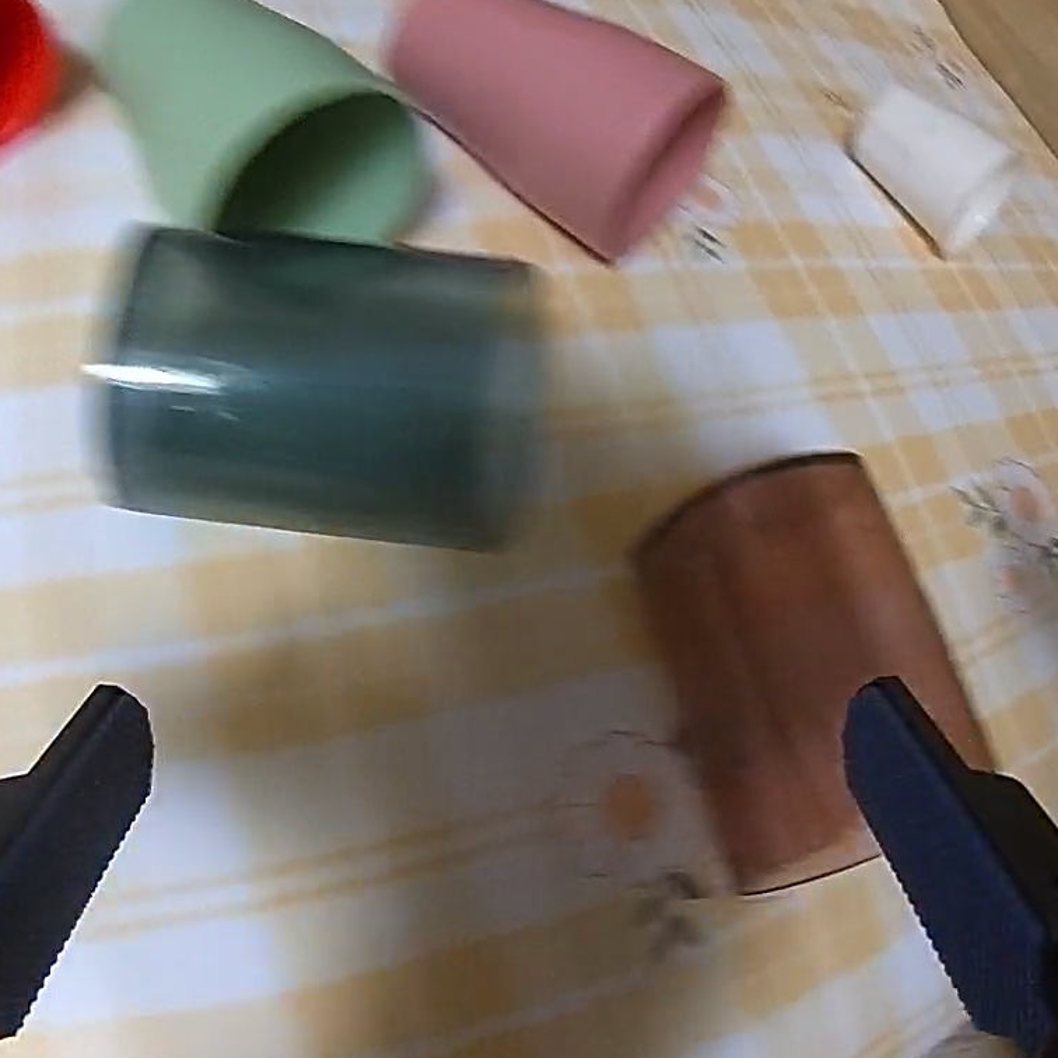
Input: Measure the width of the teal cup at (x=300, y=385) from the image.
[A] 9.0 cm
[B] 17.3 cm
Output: A
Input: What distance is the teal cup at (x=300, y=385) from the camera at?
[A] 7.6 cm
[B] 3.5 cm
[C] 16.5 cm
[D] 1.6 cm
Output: C
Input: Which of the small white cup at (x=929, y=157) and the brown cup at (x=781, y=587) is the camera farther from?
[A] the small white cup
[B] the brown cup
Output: A
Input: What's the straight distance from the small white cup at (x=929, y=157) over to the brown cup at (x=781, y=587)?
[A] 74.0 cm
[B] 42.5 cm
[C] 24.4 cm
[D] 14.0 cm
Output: C
